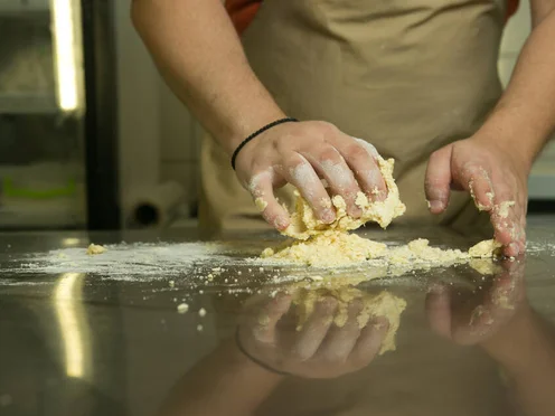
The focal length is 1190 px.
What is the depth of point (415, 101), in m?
1.388
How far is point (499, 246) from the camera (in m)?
1.109
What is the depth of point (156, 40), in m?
1.271
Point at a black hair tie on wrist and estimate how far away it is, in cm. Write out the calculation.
Pixel: (256, 134)
Edge pixels: (231, 158), (290, 117)
Size in pixels = sqrt((290 - 231)**2 + (158 - 117)**2) = 72 px
Actual size ~ 6.8 cm
Depth = focal length * actual size / size in pixels = 1190 * 6.8 / 72 = 112.4 cm
